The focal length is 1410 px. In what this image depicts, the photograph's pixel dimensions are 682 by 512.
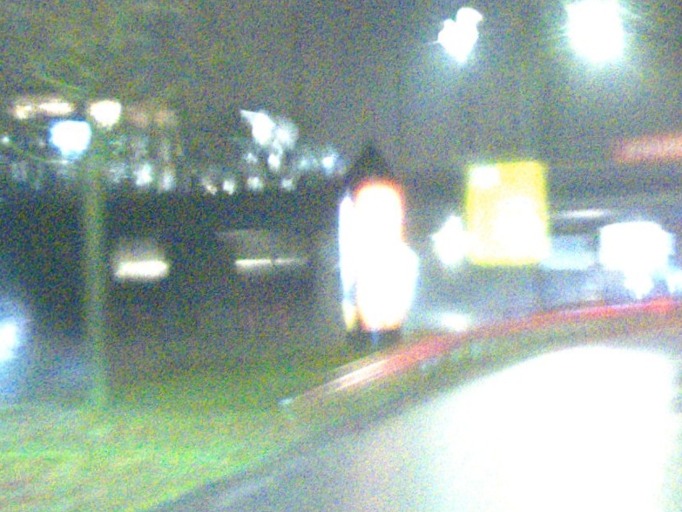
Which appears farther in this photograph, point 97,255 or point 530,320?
point 530,320

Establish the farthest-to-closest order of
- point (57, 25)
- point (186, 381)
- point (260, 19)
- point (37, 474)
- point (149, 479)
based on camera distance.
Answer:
point (186, 381) → point (260, 19) → point (57, 25) → point (37, 474) → point (149, 479)

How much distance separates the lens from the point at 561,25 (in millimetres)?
45176

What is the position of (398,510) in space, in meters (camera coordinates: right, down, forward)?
(0.41, 1.74, 10.08)

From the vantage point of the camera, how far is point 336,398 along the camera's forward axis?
18830 mm

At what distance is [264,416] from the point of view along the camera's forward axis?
53.3 feet

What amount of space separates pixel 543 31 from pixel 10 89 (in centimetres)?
2988

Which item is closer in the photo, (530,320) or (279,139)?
(279,139)

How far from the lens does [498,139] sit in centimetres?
4597

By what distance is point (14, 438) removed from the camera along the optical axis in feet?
49.2

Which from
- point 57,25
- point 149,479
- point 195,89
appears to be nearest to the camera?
point 149,479

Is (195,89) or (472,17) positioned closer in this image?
(195,89)

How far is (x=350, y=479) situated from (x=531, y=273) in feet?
113

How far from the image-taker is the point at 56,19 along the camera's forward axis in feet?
57.9

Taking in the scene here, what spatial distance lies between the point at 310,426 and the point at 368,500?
4696 mm

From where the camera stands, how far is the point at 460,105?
4592 cm

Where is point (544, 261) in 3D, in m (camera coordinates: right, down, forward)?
(6.63, 0.14, 45.43)

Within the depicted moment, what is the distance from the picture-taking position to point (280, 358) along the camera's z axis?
99.2 ft

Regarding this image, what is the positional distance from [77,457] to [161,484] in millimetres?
2431

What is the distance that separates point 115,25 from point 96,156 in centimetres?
199

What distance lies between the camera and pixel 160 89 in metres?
15.8

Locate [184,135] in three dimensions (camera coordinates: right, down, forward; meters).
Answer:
(-1.79, -1.32, 16.65)

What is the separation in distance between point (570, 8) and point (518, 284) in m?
8.66
